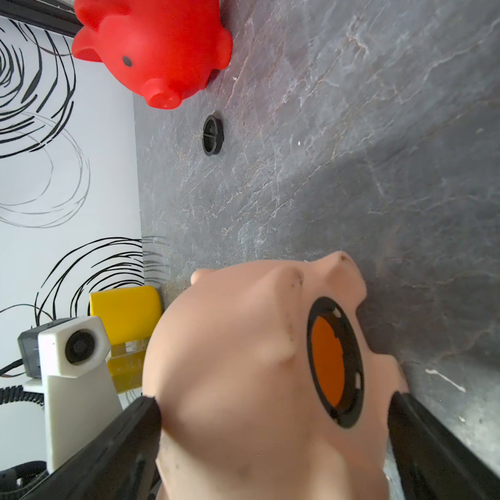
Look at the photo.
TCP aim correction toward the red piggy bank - 0.09 metres left / 0.12 metres up
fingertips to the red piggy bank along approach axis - 0.18 metres
